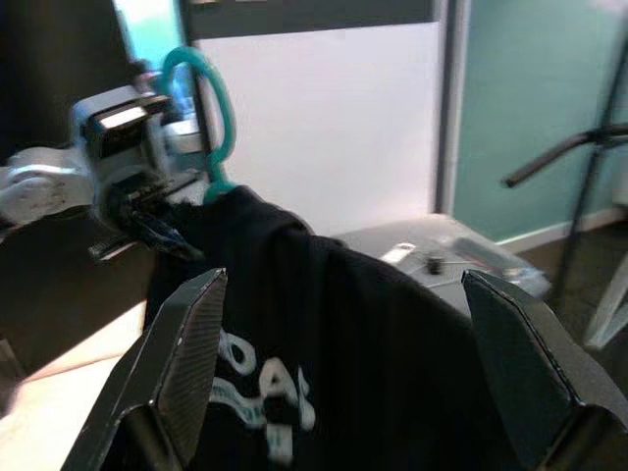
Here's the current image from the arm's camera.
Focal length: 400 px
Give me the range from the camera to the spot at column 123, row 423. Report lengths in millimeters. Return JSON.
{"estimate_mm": 63}
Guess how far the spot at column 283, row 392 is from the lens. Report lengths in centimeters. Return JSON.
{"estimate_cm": 30.0}
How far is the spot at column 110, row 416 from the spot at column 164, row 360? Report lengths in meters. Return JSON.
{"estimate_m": 0.012}
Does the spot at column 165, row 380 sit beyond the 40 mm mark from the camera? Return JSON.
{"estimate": true}
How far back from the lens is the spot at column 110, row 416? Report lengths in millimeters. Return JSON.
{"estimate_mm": 64}
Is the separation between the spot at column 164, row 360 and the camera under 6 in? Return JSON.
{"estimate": true}
